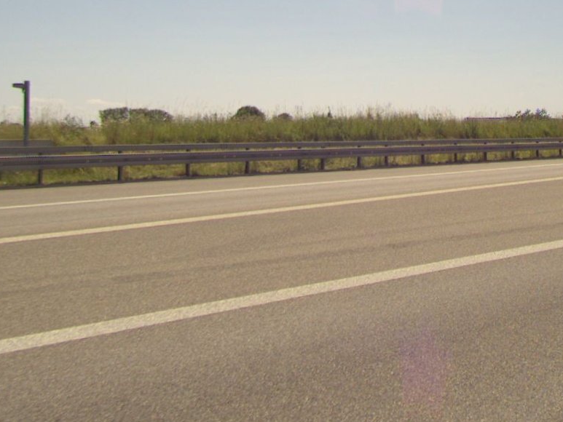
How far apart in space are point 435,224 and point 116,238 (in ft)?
13.3

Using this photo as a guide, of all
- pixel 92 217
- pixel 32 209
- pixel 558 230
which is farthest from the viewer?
pixel 32 209

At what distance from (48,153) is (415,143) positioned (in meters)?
16.1

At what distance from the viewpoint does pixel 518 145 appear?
2993 cm

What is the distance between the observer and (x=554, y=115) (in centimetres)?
3839

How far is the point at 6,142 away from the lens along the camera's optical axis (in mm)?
20332

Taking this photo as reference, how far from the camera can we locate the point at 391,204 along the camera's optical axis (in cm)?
1191

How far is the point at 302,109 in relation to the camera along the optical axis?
88.9 feet

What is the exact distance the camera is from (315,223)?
32.5 ft

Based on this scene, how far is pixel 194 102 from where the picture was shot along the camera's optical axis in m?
25.1

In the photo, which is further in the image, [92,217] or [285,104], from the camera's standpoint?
[285,104]

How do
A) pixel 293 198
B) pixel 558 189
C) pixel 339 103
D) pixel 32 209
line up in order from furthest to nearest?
1. pixel 339 103
2. pixel 558 189
3. pixel 293 198
4. pixel 32 209

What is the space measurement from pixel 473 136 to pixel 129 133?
16930 millimetres

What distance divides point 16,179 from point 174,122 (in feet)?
22.4

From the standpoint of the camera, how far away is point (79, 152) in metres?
20.7

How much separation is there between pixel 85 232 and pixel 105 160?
972 centimetres

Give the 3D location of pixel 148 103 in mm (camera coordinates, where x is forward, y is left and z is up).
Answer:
(22929, 4098, 3250)

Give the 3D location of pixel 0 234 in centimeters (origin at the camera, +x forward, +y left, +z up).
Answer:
(927, 334, -24)

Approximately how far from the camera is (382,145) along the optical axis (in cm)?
2474

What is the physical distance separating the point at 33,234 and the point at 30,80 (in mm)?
11835

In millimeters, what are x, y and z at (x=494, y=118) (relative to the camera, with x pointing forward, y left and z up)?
(34794, -10572, 4344)

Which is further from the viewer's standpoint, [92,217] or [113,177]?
[113,177]

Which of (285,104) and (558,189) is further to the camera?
(285,104)
